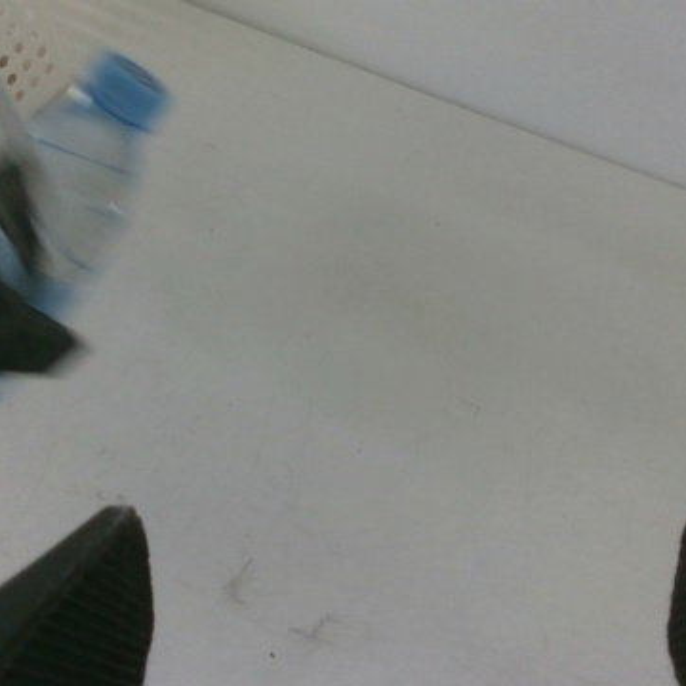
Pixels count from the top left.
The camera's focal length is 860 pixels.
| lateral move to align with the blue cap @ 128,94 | Left by 9.3 cm |
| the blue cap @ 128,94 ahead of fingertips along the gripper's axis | 22.5 cm |
